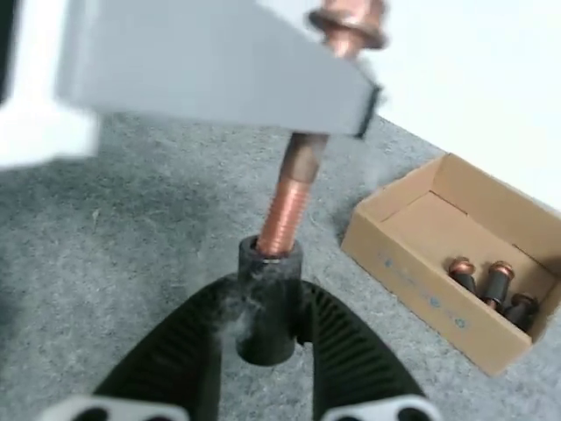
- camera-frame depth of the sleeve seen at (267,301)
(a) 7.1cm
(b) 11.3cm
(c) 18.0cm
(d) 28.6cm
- (b) 11.3cm
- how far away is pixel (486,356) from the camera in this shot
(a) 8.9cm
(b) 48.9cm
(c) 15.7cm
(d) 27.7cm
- (d) 27.7cm
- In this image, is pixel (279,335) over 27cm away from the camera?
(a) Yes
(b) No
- (b) No
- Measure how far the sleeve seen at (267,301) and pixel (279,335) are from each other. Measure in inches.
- 0.5in
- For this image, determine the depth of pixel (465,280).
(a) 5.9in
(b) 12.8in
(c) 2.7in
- (b) 12.8in
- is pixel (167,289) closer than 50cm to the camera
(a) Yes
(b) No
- (a) Yes
